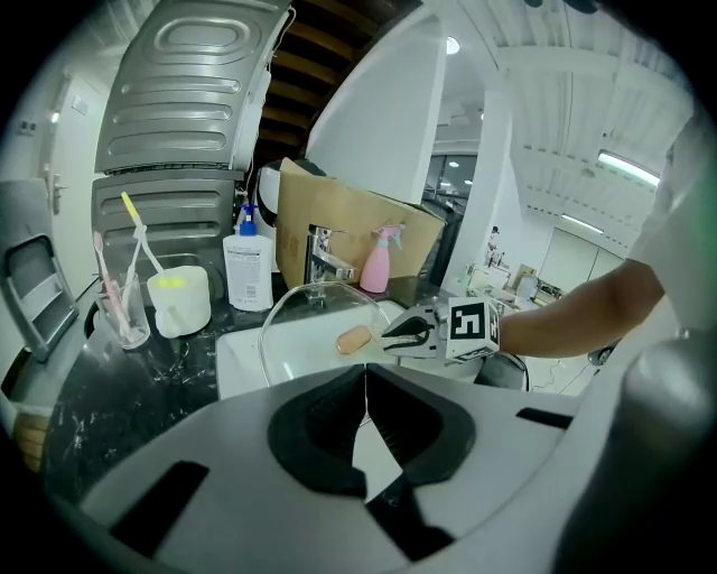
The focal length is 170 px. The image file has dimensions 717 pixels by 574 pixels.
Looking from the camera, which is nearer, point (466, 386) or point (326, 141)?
point (466, 386)

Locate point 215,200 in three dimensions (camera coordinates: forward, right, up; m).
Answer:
(0.396, -0.450, 0.256)

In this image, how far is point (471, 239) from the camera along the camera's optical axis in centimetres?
134.9

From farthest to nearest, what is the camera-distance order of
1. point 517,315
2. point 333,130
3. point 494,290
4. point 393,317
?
point 333,130 → point 494,290 → point 393,317 → point 517,315

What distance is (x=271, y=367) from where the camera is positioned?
0.250 meters

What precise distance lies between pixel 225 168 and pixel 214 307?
0.439 meters

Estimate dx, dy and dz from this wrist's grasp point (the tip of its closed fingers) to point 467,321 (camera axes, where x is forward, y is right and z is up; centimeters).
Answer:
(10.7, 14.4, -0.2)

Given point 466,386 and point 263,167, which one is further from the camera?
point 263,167

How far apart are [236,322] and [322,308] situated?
7.26 inches

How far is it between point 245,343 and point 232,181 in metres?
0.489

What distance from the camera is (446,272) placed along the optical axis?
1.574m

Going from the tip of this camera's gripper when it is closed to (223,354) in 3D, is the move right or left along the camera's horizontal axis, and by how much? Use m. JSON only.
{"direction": "left", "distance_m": 0.231}

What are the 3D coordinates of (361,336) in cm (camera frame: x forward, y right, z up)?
(29.4, 0.0, -9.6)

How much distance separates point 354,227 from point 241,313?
339 mm

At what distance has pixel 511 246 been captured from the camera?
165.10 inches

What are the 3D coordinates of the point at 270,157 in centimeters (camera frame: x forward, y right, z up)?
(167.3, -112.9, 156.1)

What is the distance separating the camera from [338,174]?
1.337 metres

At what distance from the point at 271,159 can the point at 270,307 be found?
7.545 feet

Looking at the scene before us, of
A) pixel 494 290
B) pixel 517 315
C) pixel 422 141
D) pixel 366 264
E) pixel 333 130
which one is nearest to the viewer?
pixel 517 315

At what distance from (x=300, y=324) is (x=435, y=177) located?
6.391m

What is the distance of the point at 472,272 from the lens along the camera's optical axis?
1108 millimetres

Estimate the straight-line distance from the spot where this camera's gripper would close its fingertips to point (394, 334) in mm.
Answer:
224

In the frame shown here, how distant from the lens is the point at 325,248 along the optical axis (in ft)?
1.212

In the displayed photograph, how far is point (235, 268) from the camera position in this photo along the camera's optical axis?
0.265 m

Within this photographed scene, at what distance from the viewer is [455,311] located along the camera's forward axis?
23.9cm

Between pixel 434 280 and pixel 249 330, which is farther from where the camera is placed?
pixel 434 280

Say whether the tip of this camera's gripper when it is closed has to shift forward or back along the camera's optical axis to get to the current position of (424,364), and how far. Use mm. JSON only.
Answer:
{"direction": "forward", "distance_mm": 188}
